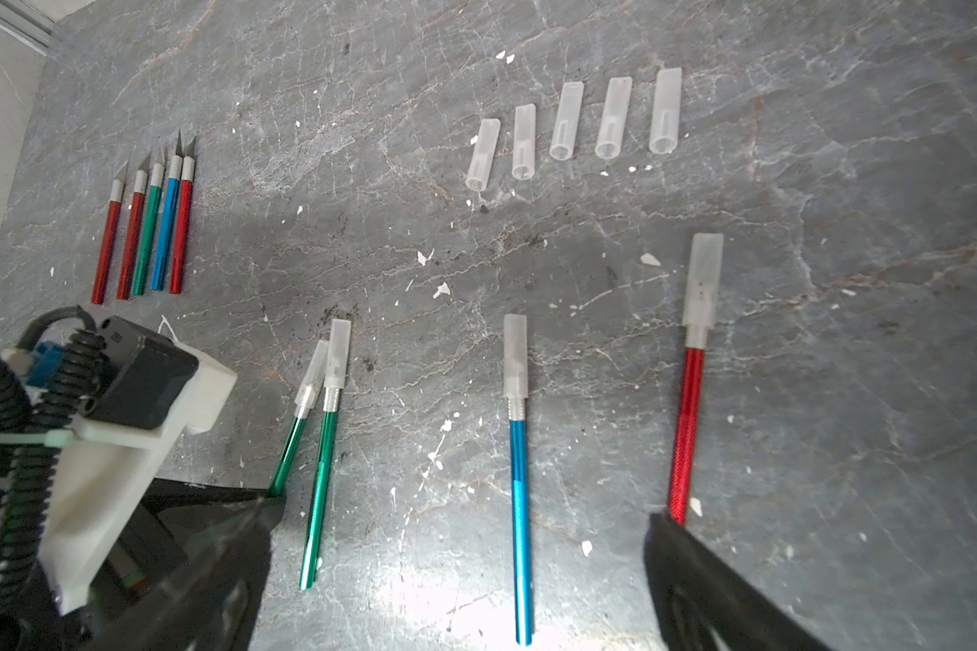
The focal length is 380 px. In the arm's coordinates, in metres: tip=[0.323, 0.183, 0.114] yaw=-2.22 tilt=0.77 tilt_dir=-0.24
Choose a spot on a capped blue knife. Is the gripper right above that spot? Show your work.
Capped blue knife: pixel (518, 472)
Going straight down, the gripper lands at: (537, 471)
Offset right in the image ~ -0.009 m
Offset up in the image ~ 0.000 m
Image right, in the arm's axes = (cos(yaw), sin(yaw)) = (cos(-2.22), sin(-2.22)) = (-0.605, -0.797)
Image up, in the arm's axes = (-sin(yaw), cos(yaw)) = (0.797, -0.605)
Move = offset right * image right + offset up * image up = -0.009 * (-0.605, -0.797) + 0.000 * (0.797, -0.605) = (0.005, 0.007) m
New position = tip + move = (0.323, 0.183) + (0.005, 0.007) = (0.328, 0.190) m
Distance to move = sqrt(0.005**2 + 0.007**2) = 0.009 m
Lined up (within 0.02 m)? 0.009 < 0.02, so yes
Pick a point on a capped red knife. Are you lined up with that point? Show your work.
Capped red knife: pixel (687, 420)
Going straight down, the gripper lands at: (537, 471)
Offset right in the image ~ 0.067 m
Offset up in the image ~ 0.023 m
Image right, in the arm's axes = (cos(yaw), sin(yaw)) = (cos(-2.22), sin(-2.22)) = (-0.605, -0.797)
Image up, in the arm's axes = (-sin(yaw), cos(yaw)) = (0.797, -0.605)
Move = offset right * image right + offset up * image up = 0.067 * (-0.605, -0.797) + 0.023 * (0.797, -0.605) = (-0.022, -0.067) m
New position = tip + move = (0.323, 0.183) + (-0.022, -0.067) = (0.301, 0.116) m
Distance to move = sqrt((-0.022)**2 + (-0.067)**2) = 0.071 m
Lined up (within 0.02 m)? 0.071 >= 0.02, so no
